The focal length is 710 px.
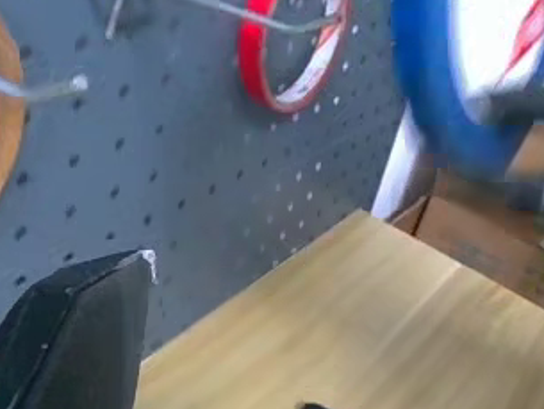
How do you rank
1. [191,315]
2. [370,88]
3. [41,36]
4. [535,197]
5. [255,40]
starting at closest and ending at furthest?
[535,197], [41,36], [255,40], [191,315], [370,88]

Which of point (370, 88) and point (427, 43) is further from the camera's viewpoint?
point (370, 88)

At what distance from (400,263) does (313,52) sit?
203mm

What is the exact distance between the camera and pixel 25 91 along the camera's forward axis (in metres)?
0.231

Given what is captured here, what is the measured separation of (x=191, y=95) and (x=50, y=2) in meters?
0.095

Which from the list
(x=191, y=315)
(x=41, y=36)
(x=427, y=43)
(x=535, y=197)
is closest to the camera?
(x=427, y=43)

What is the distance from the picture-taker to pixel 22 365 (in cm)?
7.1

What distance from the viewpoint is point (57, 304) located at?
0.262ft

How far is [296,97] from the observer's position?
385 millimetres

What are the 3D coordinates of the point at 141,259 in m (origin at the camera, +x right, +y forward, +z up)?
(-0.019, 0.105, -0.008)

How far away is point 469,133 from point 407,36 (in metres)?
0.042

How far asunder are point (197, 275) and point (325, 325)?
9.6 cm

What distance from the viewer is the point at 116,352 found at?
92 millimetres

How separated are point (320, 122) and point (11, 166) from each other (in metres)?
0.246

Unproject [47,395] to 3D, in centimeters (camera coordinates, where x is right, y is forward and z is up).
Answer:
(-2.2, 7.1, -1.9)

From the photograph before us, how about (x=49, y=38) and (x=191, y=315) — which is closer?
(x=49, y=38)

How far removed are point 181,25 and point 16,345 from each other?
0.782ft

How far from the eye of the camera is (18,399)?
0.067m

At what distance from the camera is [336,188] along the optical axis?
52.7 cm

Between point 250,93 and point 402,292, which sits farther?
point 402,292

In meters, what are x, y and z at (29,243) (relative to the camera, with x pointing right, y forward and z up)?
(-0.094, 0.282, -0.015)

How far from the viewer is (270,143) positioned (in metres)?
0.408

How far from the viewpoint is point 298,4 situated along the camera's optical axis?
35.5 cm
